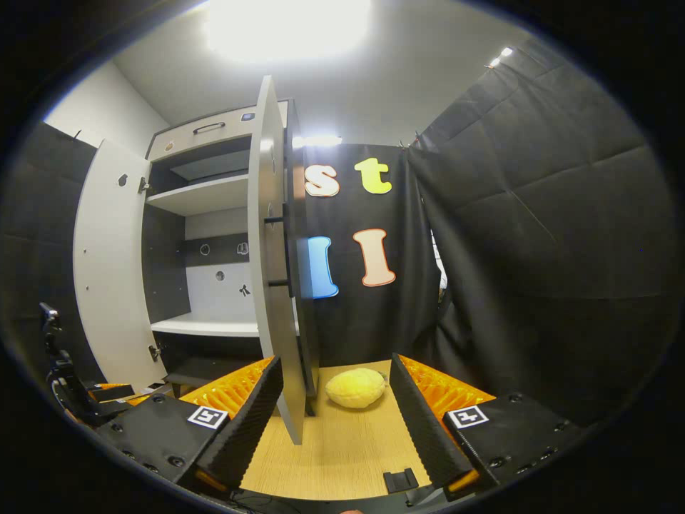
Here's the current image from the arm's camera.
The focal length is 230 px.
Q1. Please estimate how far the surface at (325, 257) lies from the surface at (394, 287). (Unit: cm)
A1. About 36.9cm

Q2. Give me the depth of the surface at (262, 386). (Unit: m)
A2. About 0.101m

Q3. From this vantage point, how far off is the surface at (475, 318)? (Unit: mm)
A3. About 745mm

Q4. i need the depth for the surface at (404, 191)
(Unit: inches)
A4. About 45.0in

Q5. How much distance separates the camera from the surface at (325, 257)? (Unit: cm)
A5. About 94.5cm

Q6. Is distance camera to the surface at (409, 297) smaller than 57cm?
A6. Nope

